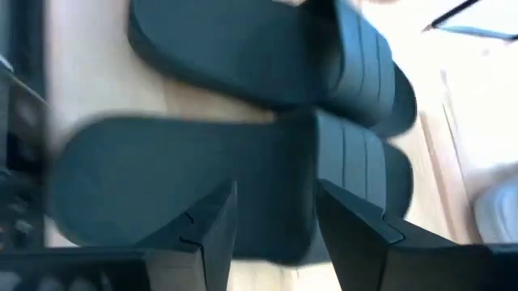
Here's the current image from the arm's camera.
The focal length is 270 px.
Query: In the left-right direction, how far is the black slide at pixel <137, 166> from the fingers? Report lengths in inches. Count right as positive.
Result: -2.8
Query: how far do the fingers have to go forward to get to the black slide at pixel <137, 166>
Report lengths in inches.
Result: 1.1
